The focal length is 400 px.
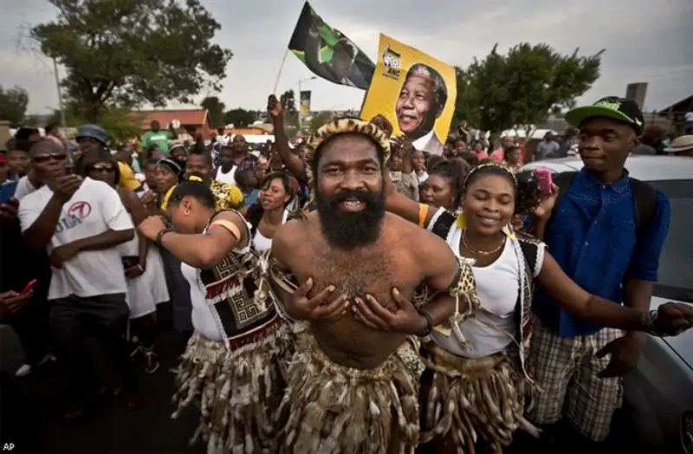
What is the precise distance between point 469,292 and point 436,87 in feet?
13.8

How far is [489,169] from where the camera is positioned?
214 cm

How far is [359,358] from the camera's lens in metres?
2.01

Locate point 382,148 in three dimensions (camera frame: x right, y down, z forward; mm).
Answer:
(171, -374, 1897)

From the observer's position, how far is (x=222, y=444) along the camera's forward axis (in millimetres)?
2492

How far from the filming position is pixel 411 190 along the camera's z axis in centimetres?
525

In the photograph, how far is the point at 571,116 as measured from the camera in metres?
2.44

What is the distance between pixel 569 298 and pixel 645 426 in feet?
3.62

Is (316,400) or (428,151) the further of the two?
(428,151)

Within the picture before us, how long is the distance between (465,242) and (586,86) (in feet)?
94.5

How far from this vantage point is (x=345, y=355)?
2021 mm

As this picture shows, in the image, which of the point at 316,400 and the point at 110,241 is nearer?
the point at 316,400

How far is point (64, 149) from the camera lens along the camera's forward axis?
2973 mm

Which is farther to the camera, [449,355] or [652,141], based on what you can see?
[652,141]

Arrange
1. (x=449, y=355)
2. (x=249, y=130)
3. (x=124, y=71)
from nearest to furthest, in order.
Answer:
(x=449, y=355) < (x=124, y=71) < (x=249, y=130)

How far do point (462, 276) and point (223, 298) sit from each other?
1.42 meters

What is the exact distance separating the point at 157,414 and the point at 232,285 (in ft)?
5.97

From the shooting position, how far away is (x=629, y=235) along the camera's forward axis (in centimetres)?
233

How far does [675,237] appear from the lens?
3.01 m

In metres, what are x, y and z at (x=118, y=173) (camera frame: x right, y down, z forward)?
(-2.32, -0.54, 4.04)

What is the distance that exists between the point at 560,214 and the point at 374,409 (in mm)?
1627

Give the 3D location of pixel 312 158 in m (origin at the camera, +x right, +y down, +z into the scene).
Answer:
(-0.17, -0.34, 1.94)

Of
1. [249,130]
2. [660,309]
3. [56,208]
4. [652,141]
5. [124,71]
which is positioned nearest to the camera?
[660,309]
